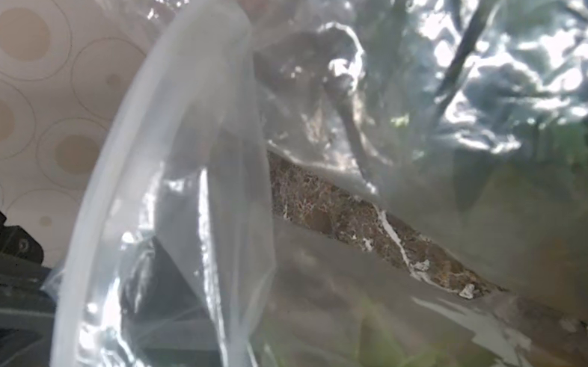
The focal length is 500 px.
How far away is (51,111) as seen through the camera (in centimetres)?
66.4

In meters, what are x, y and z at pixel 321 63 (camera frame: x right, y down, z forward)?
(0.007, -0.026, 0.125)

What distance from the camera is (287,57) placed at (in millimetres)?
130

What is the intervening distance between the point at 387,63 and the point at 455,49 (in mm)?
16

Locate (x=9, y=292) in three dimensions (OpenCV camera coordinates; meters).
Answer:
(-0.084, 0.030, 0.145)

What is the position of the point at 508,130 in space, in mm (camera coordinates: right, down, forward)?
(43, -9, 103)

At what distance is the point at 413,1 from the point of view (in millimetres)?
104

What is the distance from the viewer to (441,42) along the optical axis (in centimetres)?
10.3

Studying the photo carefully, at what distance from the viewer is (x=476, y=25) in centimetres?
9.8

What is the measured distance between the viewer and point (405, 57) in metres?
0.110

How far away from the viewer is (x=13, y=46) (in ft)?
2.012

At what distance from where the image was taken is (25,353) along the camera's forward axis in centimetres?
16.0

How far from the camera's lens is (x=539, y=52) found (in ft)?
0.305

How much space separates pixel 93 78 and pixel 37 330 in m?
0.575
